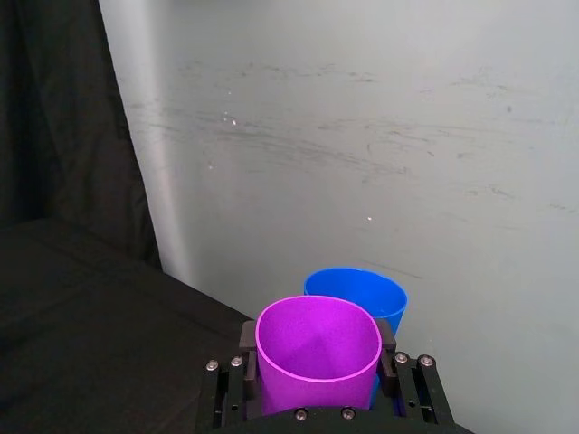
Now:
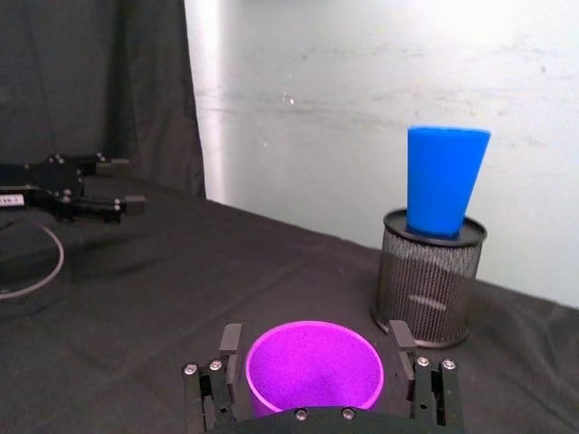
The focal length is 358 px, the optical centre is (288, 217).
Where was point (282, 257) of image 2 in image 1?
[188, 371]
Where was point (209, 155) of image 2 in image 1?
[154, 173]
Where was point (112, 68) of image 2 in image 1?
[15, 95]
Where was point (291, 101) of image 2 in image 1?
[234, 122]
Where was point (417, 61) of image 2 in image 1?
[367, 87]
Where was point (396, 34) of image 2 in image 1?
[342, 54]
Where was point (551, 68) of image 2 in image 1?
[517, 108]
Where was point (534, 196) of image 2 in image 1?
[497, 250]
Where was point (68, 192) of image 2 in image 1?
out of view
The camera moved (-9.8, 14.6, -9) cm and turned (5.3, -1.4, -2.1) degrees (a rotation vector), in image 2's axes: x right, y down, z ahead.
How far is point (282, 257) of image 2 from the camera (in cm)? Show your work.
In image 1: (188, 371)
Lens distortion: small
Corrected for the turn = (188, 371) rotated by (-5.3, 1.4, 2.1) degrees = (187, 407)
Disparity in y = 407 - 257 = 150 px
Pixels from centre = 407 - 217 = 190 px
Depth = (focal length * move down - pixels from centre * move ahead) / disparity = (358 * 14.6 - 190 * (-9)) / 150 = (5226.8 - (-1710)) / 150 = 6936.8 / 150 = 46.2 cm
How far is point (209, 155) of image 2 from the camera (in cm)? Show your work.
In image 1: (154, 173)
Lens distortion: small
Corrected for the turn = (154, 173) rotated by (-5.3, 1.4, 2.1) degrees = (166, 202)
Disparity in y = 202 - 155 = 47 px
Pixels from centre = 202 - 217 = -15 px
Depth = (focal length * move down - pixels from centre * move ahead) / disparity = (358 * 14.6 - (-15) * (-9)) / 47 = (5226.8 - 135) / 47 = 5091.8 / 47 = 108.3 cm
